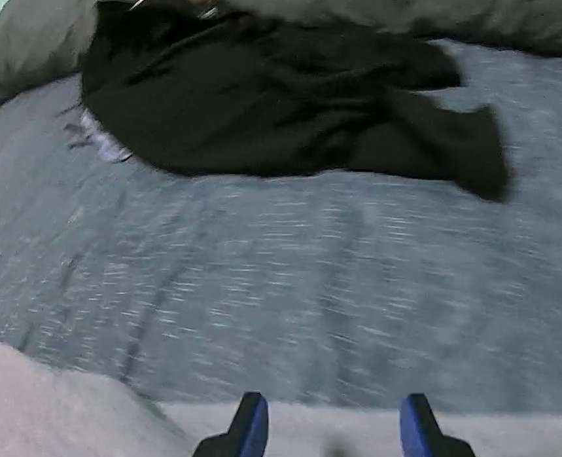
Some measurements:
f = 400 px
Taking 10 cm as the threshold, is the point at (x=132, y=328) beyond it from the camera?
Yes
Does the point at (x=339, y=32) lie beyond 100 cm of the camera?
No
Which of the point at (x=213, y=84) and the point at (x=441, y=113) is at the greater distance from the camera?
The point at (x=213, y=84)
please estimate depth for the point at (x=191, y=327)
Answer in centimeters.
23.8 cm
